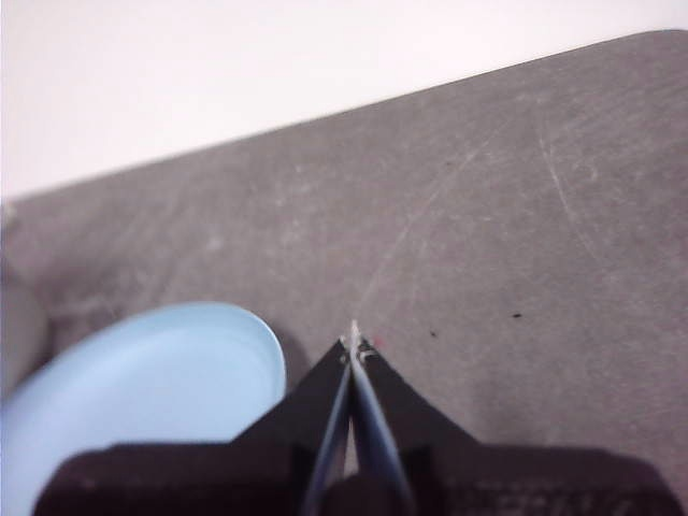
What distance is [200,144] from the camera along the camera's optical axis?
30.99 inches

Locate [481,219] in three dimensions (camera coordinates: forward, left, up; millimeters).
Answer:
(400, -106, 30)

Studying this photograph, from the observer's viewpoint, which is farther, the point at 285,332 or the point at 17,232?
the point at 17,232

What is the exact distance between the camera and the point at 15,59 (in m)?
0.710

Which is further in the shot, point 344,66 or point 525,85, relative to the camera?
point 344,66

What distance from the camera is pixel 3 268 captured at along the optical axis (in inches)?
13.22

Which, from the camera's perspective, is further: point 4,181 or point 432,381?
point 4,181

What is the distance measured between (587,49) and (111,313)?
0.702 m

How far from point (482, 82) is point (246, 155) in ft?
1.156

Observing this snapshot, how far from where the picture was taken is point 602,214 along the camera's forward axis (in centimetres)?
36.3

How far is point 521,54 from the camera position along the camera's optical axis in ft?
2.388

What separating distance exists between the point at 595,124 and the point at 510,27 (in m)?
0.294

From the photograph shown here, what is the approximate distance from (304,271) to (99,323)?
0.184 m

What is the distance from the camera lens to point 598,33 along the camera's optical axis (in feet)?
2.342

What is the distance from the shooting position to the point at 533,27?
70.7 cm

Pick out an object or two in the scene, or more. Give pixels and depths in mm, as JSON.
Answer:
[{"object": "plate", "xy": [141, 376], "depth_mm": 337}]

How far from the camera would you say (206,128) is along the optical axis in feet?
2.540

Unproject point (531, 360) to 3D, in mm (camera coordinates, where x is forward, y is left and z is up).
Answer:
(271, -100, -58)
